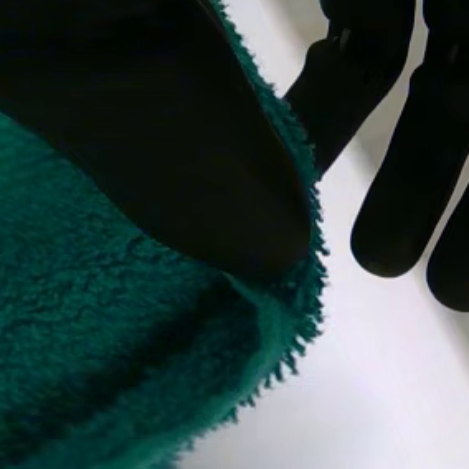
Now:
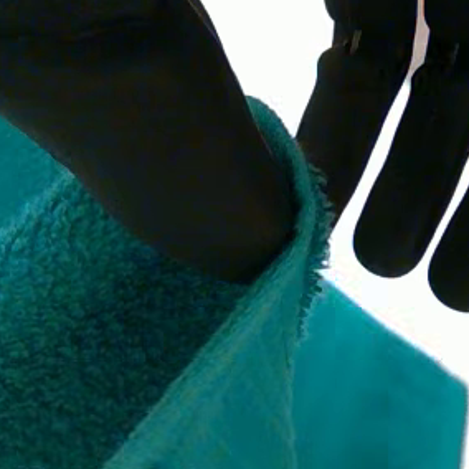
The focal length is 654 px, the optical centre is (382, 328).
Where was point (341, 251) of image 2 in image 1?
[284, 419]
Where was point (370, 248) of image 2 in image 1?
on the gripper
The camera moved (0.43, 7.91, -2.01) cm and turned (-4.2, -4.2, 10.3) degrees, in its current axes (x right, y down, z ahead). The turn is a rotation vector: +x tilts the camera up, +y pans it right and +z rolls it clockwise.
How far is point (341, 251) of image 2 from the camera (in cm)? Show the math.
In image 1: (284, 419)
Lens distortion: small
Without the rotation = (284, 419) rotated by (4.2, 4.2, -10.3) degrees = (346, 382)
Disparity in y = 382 - 251 = 131 px
Pixels from centre = 382 - 328 = 54 px
Depth = (focal length · move down - pixels from centre · move ahead) / disparity = (654 · 7.91 - 54 · (-2.01)) / 131 = (5173.14 - (-108.54)) / 131 = 5281.68 / 131 = 40.3 cm
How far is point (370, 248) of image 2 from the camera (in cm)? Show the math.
In image 1: it moves with the camera, so can't triangulate
Estimated depth ≈ 13.7 cm
